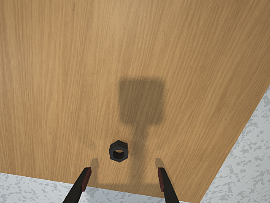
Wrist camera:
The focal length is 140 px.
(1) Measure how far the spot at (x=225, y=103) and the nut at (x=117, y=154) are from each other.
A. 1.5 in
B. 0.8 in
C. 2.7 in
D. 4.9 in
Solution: D
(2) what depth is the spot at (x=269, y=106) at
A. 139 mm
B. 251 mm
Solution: A
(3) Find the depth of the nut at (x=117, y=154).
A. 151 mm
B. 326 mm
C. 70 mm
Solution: A
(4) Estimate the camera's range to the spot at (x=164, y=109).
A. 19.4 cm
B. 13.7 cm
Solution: B
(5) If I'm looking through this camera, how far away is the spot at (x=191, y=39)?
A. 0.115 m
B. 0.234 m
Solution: A
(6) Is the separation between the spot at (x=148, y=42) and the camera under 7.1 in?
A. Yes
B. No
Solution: A
